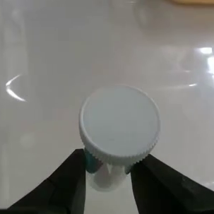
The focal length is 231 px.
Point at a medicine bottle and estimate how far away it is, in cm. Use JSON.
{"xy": [118, 133], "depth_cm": 6.8}
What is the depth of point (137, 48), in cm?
32.5
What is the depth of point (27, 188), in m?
0.205
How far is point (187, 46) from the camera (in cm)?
34.3
